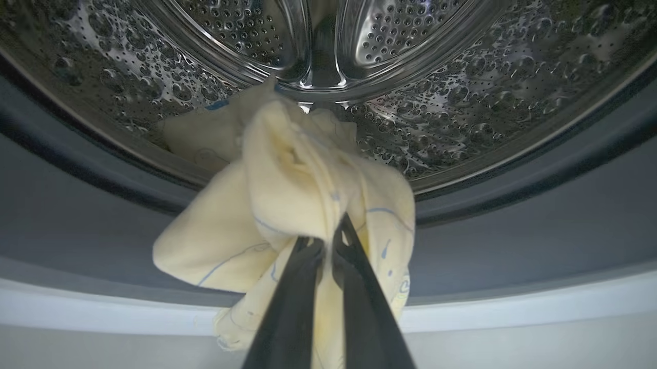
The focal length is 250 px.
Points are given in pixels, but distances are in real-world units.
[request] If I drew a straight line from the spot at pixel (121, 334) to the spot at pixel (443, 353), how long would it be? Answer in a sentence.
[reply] The distance of the spot at pixel (121, 334) from the spot at pixel (443, 353) is about 274 millimetres.
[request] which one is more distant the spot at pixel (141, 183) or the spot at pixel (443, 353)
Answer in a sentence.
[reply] Checking the spot at pixel (141, 183) against the spot at pixel (443, 353), the farther from the camera turns out to be the spot at pixel (443, 353).
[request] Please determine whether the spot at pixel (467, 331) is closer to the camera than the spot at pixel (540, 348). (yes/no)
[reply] no
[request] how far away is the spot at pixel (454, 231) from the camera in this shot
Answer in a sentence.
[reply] The distance from the camera to the spot at pixel (454, 231) is 180 millimetres.
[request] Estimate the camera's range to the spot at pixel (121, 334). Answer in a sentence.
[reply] The spot at pixel (121, 334) has a depth from the camera of 198 millimetres.
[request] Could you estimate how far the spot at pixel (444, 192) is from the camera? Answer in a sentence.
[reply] The scene depth at the spot at pixel (444, 192) is 195 millimetres.
